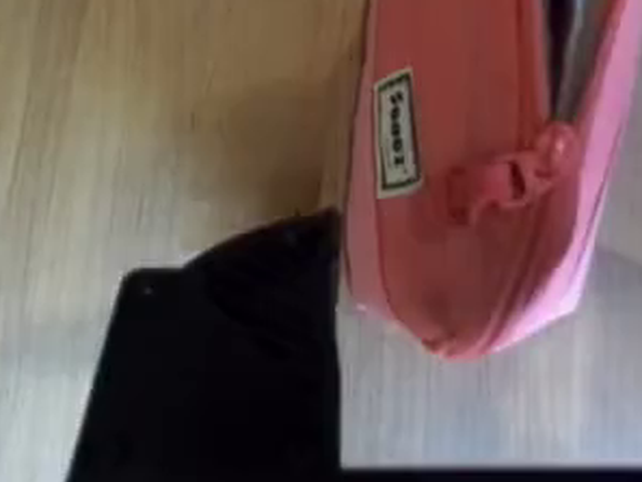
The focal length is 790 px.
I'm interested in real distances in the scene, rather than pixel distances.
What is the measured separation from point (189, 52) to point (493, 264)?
14.1 cm

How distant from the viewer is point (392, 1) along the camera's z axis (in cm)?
23.0

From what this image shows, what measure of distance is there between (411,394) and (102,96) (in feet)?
0.490

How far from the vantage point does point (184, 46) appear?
0.926ft

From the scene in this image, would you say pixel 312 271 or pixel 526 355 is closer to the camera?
pixel 312 271

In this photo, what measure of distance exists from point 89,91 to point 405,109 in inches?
4.74

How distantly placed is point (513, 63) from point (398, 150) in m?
0.041

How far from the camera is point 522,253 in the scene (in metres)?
0.201

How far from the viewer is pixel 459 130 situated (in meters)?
0.211

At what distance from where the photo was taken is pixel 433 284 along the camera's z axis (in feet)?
0.722

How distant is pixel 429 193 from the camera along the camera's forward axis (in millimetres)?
217

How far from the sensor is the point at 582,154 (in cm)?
19.2

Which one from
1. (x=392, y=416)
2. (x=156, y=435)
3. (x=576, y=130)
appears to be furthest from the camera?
(x=392, y=416)

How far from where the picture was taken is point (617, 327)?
0.891ft

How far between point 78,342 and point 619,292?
0.608ft

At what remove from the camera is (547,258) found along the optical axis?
0.655ft

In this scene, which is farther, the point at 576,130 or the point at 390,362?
the point at 390,362

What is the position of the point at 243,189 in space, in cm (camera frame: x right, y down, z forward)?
(-2.7, -1.8, 27.5)

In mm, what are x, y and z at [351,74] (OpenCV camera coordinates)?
(11, -60, 282)

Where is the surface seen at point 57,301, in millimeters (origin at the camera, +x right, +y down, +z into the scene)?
(-88, 20, 268)

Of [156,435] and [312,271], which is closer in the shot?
[156,435]

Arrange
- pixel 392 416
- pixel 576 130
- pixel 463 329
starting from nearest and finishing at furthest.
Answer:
1. pixel 576 130
2. pixel 463 329
3. pixel 392 416

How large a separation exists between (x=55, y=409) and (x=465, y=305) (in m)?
0.140
